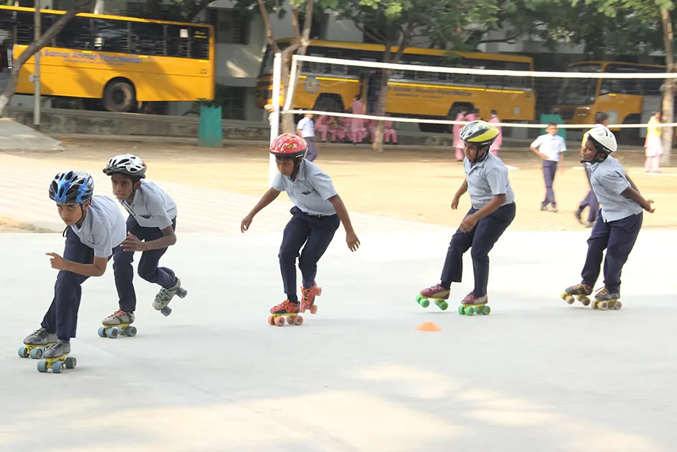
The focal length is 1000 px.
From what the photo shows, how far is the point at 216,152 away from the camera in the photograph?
2872cm

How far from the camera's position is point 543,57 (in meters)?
42.7

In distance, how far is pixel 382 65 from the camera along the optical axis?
1881 centimetres

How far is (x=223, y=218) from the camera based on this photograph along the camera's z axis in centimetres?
1387

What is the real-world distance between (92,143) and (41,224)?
1645 centimetres

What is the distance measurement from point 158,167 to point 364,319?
1586 centimetres

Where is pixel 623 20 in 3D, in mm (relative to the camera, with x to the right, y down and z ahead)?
(9918, -7147, 34656)

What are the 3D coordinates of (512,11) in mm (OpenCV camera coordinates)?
(5401, -6642, 30906)

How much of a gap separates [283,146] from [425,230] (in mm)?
6825

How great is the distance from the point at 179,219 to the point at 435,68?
22.0ft

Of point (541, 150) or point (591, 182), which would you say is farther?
point (541, 150)

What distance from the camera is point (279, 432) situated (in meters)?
4.68

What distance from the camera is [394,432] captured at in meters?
4.73

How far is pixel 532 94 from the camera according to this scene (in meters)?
33.9

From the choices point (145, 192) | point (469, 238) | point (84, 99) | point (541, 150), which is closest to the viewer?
point (145, 192)

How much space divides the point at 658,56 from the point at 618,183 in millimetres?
37272

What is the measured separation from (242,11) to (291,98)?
16.3 m

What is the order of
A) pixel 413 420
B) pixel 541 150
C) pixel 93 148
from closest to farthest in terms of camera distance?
pixel 413 420, pixel 541 150, pixel 93 148

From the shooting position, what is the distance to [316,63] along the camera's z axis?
3322 cm

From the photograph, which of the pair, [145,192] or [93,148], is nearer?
[145,192]

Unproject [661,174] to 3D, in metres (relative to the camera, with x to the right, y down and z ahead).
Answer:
(8.68, -1.39, 26.73)

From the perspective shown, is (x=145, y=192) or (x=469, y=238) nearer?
(x=145, y=192)

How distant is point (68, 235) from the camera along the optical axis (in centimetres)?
590
